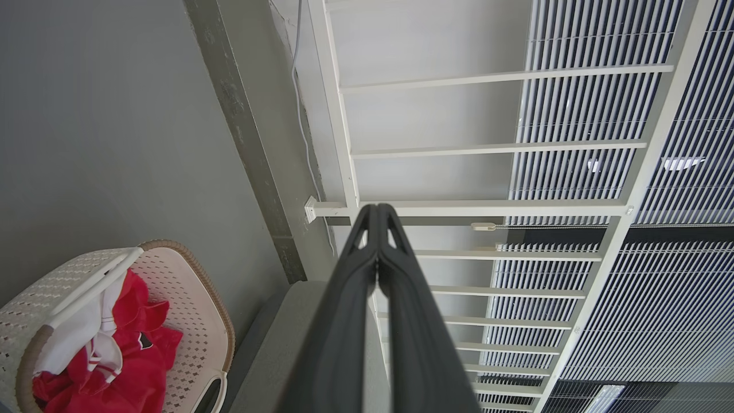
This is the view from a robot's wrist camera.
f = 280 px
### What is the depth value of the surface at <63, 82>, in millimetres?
roughly 359 millimetres

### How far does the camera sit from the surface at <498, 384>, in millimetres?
roughly 1374 millimetres

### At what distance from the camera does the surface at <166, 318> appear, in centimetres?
roughly 45.5 centimetres

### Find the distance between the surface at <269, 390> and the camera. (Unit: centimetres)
roughly 54.6 centimetres

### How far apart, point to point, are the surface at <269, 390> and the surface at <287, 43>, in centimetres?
roughly 91.6 centimetres

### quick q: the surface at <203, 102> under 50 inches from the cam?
yep

